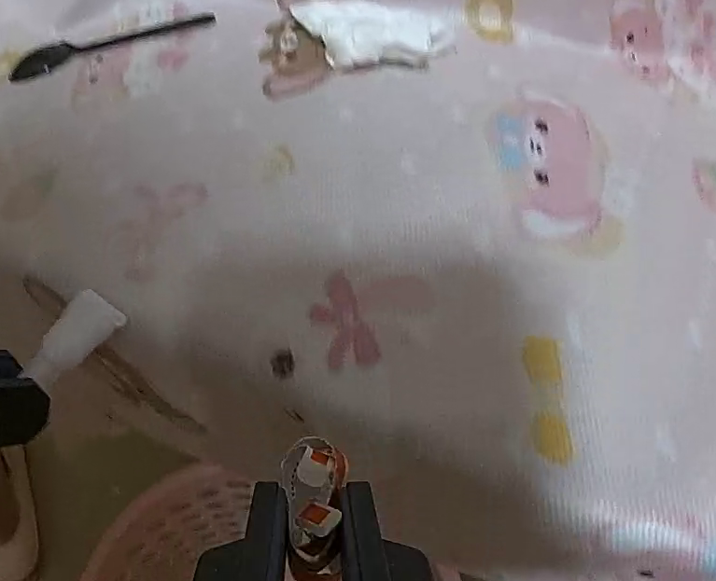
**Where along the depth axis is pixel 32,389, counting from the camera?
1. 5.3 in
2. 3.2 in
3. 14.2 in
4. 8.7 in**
1.

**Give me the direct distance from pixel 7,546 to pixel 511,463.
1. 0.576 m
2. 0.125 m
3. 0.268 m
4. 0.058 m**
1.

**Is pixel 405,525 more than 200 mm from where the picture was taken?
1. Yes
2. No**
2.

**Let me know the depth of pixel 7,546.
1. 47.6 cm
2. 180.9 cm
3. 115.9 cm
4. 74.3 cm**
1.

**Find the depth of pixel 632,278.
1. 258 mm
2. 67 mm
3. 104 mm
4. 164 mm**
4.

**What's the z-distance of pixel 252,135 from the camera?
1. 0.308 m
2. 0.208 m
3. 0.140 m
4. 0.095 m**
2.

